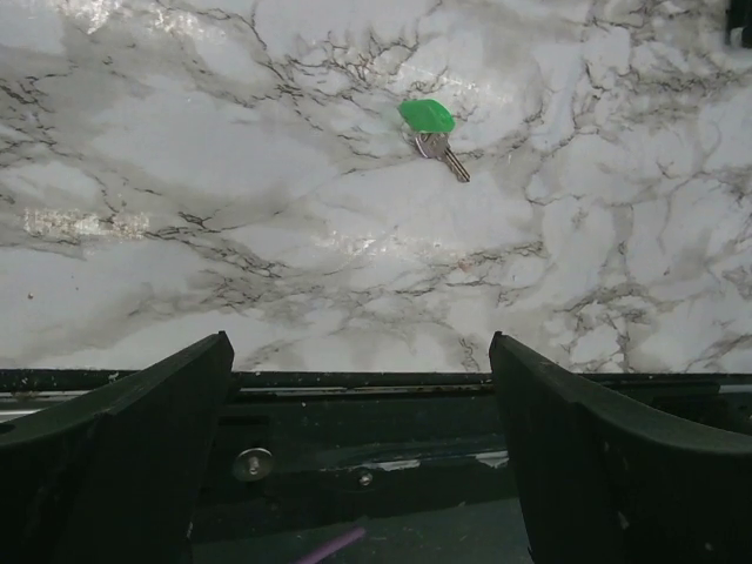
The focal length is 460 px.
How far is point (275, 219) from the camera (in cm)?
28.4
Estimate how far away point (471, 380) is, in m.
0.393
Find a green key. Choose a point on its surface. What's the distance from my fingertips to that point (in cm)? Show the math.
Where the fingertips would meet: at (359, 345), depth ~ 14.9 cm
Green key: at (427, 116), depth ~ 26.0 cm
Forward = object depth - fingertip depth = 26.0 - 14.9 = 11.1 cm
Right of the fingertips ~ 3.4 cm
Down from the fingertips ~ -11.5 cm
Distance = sqrt(forward**2 + right**2 + down**2) = sqrt(11.1**2 + 3.4**2 + (-11.5)**2) = 16.3 cm
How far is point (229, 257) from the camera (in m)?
0.283
